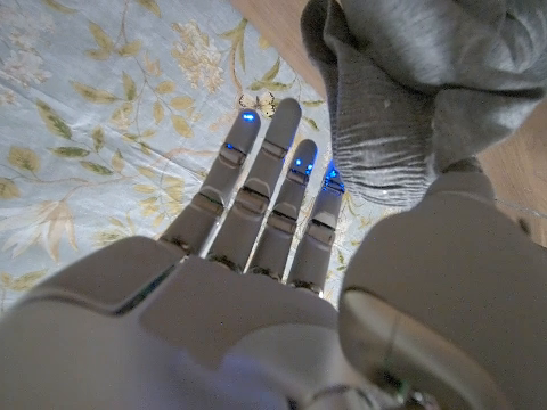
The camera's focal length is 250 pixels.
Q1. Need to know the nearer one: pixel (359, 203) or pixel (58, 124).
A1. pixel (58, 124)

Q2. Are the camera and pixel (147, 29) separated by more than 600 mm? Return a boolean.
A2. false

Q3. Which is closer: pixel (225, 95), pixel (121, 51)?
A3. pixel (121, 51)

